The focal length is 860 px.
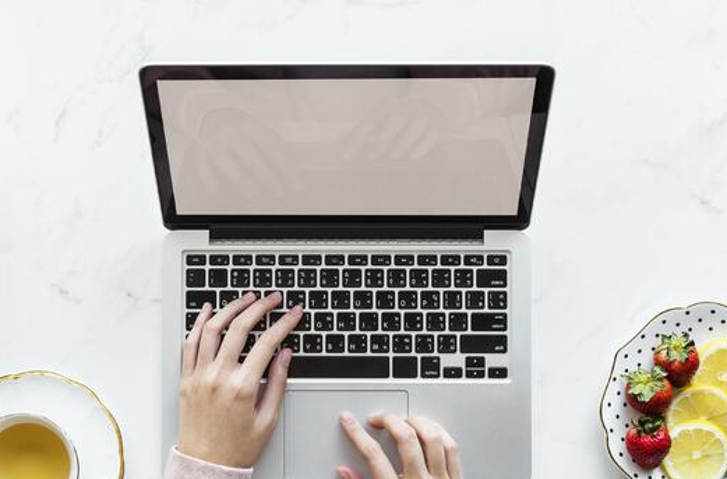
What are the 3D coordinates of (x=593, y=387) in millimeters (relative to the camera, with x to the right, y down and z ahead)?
(253, 163, 946)

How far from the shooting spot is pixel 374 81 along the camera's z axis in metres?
0.81

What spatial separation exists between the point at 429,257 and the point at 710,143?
348mm

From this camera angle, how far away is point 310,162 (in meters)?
0.85

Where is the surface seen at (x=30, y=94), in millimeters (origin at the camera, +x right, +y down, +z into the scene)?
(-372, -162, 948)

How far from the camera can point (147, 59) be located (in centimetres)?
95

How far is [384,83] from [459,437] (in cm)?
38

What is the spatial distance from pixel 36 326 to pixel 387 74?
47 cm

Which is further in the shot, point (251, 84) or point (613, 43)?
point (613, 43)

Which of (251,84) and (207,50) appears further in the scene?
(207,50)

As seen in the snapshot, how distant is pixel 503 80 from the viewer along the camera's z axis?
811 millimetres

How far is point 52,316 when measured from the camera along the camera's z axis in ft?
3.06

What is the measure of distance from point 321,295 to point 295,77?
23cm

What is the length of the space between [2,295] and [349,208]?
400mm

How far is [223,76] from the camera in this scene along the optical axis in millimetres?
802

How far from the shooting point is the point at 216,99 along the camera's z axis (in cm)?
81

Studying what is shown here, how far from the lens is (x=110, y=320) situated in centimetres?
94

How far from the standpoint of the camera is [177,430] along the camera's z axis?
0.90 m

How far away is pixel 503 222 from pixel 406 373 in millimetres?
187

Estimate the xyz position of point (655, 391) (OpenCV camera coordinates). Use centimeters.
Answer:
(30, 16, 89)

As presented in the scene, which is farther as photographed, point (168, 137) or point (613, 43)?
point (613, 43)
